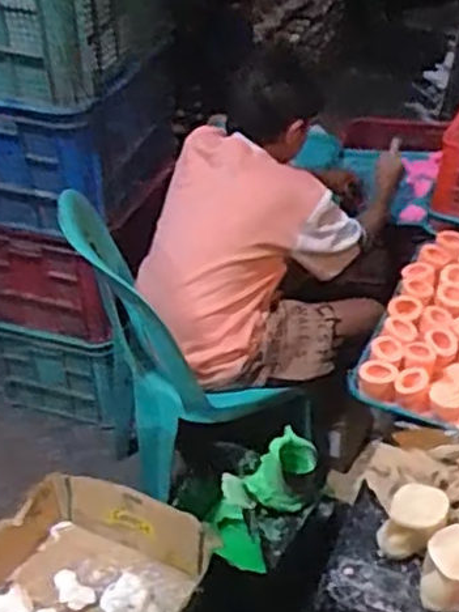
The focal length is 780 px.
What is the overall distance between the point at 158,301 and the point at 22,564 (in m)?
0.51

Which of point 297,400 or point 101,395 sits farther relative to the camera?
point 101,395

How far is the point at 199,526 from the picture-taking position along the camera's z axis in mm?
1211

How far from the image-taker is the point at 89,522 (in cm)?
129.6

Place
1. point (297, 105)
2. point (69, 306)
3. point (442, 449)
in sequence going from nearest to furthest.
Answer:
point (442, 449)
point (297, 105)
point (69, 306)

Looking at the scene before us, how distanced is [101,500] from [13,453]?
0.69 meters

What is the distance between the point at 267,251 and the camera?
1421mm

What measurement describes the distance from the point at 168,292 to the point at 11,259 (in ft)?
1.40

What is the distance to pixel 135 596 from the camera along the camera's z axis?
3.909 feet

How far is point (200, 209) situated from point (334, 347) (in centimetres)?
37.2

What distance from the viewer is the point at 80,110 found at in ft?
4.58

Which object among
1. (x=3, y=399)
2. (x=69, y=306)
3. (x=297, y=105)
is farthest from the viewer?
(x=3, y=399)

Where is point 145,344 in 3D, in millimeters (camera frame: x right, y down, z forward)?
(-152, 72, 1437)

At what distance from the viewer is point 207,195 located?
146.7cm

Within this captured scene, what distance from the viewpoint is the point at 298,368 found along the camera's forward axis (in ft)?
4.97

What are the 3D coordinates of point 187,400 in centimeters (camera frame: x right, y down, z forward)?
(-7.9, 18.1, 148.2)

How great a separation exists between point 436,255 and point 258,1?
1681 mm

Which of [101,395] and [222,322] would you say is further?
[101,395]

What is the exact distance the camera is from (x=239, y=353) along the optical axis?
4.746 feet

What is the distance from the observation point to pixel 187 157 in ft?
4.83

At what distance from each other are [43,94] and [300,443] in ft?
2.45

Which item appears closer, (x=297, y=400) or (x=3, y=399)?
(x=297, y=400)

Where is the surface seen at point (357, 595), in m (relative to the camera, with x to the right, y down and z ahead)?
(0.146, 0.331, 0.861)
